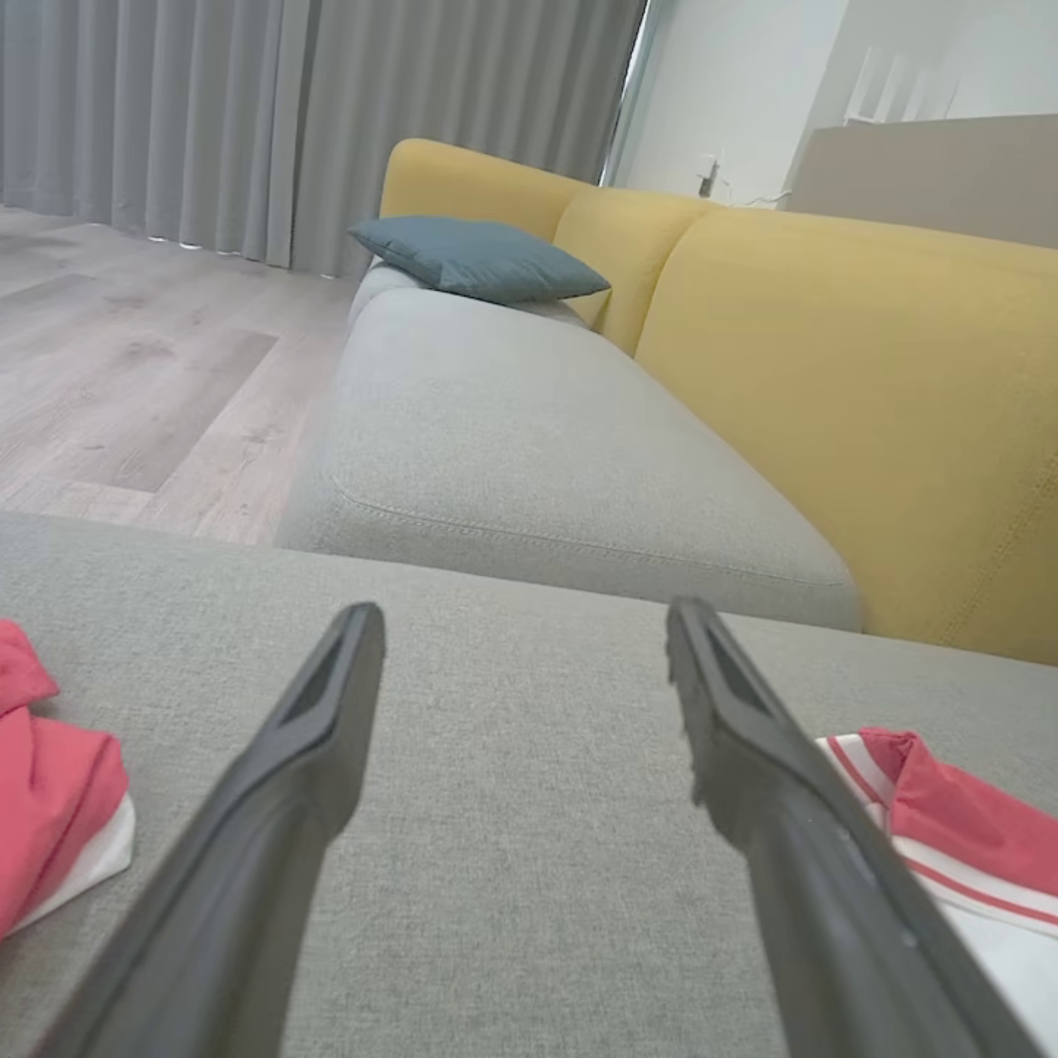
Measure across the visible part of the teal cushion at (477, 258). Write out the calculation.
Physical size ≈ 63.1 cm
Opposite edges: (355, 236), (608, 282)
Size in pixels = sqrt((608 - 355)^2 + (282 - 236)^2) = 257 px
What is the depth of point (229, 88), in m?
3.056
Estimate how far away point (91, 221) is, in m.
3.241
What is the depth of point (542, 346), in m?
1.215
